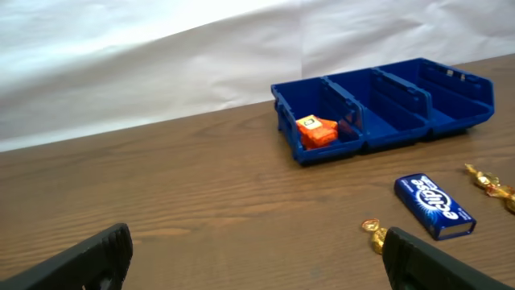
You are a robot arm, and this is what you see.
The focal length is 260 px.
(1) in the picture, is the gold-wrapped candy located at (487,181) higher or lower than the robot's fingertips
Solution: higher
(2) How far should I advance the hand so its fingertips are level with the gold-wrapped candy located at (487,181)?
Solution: 0.206 meters
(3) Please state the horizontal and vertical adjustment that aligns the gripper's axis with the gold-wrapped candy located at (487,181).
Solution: right: 0.270 meters / down: 0.104 meters
